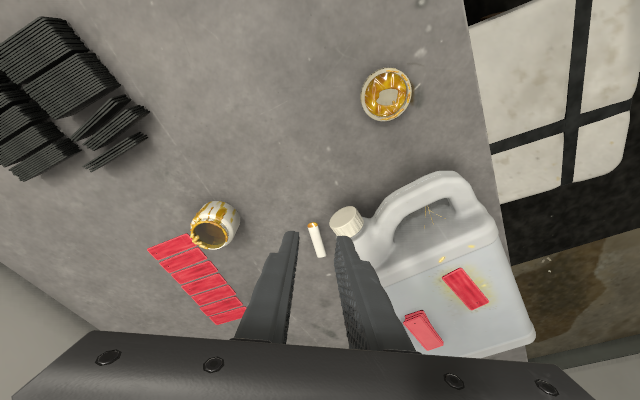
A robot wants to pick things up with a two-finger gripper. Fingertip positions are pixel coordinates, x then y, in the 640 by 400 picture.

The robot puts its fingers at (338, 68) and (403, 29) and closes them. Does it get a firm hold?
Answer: No

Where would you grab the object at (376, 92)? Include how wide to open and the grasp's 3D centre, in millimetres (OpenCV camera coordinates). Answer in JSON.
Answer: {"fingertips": [[363, 123], [407, 61]], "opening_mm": 83, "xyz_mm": [78, -128, 319]}

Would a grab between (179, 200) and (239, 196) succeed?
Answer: No

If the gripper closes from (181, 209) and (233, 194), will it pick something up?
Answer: No

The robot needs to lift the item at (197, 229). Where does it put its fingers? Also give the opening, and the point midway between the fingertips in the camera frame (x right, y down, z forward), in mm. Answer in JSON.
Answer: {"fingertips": [[190, 209], [242, 235]], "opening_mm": 83, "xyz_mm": [-154, 34, 393]}

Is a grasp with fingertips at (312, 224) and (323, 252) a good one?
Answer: No

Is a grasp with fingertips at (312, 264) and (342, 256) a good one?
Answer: No

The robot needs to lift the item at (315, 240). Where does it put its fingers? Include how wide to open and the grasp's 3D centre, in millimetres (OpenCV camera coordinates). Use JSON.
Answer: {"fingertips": [[306, 240], [329, 236]], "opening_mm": 38, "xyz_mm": [-4, 63, 429]}

